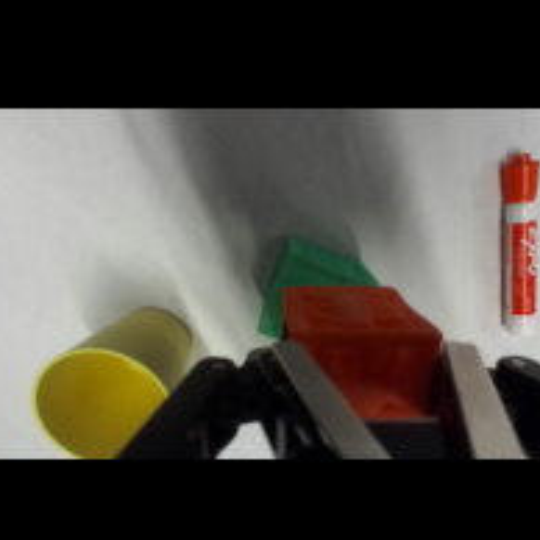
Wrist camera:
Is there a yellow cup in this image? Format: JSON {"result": true}
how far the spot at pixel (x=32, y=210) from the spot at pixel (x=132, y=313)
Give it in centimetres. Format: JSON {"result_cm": 9.9}
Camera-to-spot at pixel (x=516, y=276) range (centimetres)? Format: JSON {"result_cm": 22.8}
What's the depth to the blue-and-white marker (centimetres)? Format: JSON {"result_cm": null}
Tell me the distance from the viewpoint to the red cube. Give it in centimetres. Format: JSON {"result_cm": 11.4}
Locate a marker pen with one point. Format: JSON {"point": [519, 240]}
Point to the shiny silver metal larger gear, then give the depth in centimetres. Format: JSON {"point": null, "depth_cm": null}
